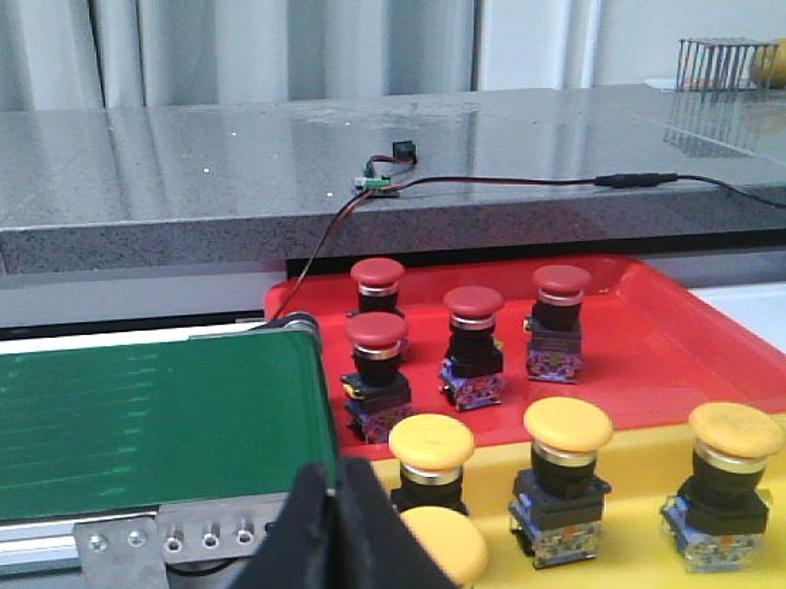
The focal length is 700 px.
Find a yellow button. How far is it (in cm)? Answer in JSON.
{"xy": [569, 425], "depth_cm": 31.6}
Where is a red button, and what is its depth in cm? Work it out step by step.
Position in the image: (371, 329)
Endpoints: (345, 329), (407, 329)
Apparent size = 407 − 345 = 62 px
Physical size ≈ 3.6 cm
Depth = focal length × physical size / apparent size = 700 × 3.6 / 62 = 40.6 cm
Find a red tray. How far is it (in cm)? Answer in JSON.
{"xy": [661, 354], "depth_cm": 52.4}
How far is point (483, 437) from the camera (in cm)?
43.1
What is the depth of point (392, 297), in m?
0.489
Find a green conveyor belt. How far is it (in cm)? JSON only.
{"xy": [50, 433], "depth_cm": 33.7}
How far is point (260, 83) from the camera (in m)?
1.151
